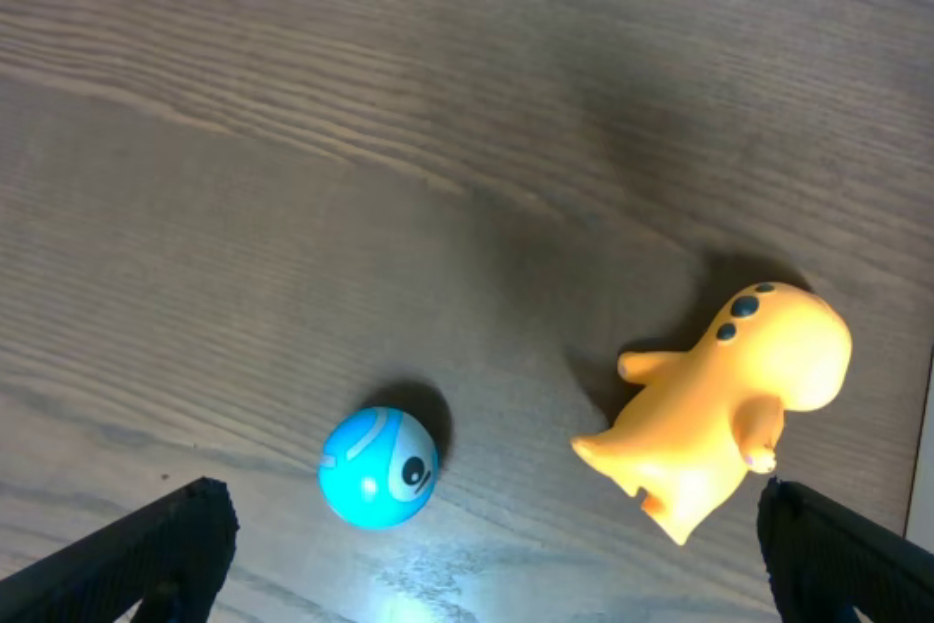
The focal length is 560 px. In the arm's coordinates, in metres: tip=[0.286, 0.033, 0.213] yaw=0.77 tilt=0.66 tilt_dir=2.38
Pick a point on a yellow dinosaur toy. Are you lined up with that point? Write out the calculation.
Yellow dinosaur toy: pixel (696, 431)
Spot straight below the gripper: (497, 451)
Gap right in the picture: about 0.091 m
Gap up in the picture: about 0.013 m
Picture right, in the arm's axes = (cos(yaw), sin(yaw)) = (cos(0.77), sin(0.77)) = (0.718, 0.696)
Picture up, in the arm's axes = (-sin(yaw), cos(yaw)) = (-0.696, 0.718)
Move = gap right * picture right + gap up * picture up = 0.091 * (0.718, 0.696) + 0.013 * (-0.696, 0.718) = (0.056, 0.073) m
Goal = tip + move = (0.286, 0.033) + (0.056, 0.073) = (0.342, 0.106) m
Length of the move = sqrt(0.056^2 + 0.073^2) = 0.092 m
Lined up (within 0.02 m)? 0.092 >= 0.02, so no
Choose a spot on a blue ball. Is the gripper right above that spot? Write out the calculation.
Blue ball: pixel (379, 459)
Spot straight below the gripper: (497, 451)
Gap right in the picture: about -0.054 m
Gap up in the picture: about -0.002 m
Picture right, in the arm's axes = (cos(yaw), sin(yaw)) = (cos(0.77), sin(0.77)) = (0.718, 0.696)
Picture up, in the arm's axes = (-sin(yaw), cos(yaw)) = (-0.696, 0.718)
Move = gap right * picture right + gap up * picture up = -0.054 * (0.718, 0.696) + (-0.002) * (-0.696, 0.718) = (-0.037, -0.039) m
Goal = tip + move = (0.286, 0.033) + (-0.037, -0.039) = (0.249, -0.006) m
Length of the move = sqrt((-0.037)^2 + (-0.039)^2) = 0.054 m
Lined up (within 0.02 m)? 0.054 >= 0.02, so no
